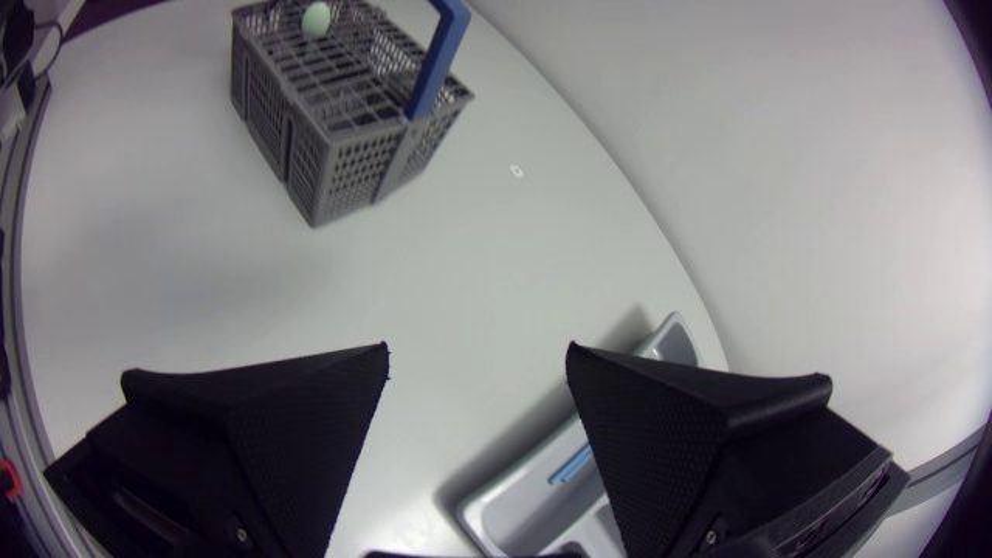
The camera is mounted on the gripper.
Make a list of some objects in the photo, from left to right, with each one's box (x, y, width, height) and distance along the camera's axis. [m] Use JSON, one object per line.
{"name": "gray plastic cutlery basket", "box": [231, 0, 242, 226], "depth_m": 0.211}
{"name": "light green egg", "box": [301, 2, 29, 38], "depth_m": 0.216}
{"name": "gray plastic tray", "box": [457, 312, 242, 246], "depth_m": 0.279}
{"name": "blue stick", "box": [547, 443, 47, 42], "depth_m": 0.305}

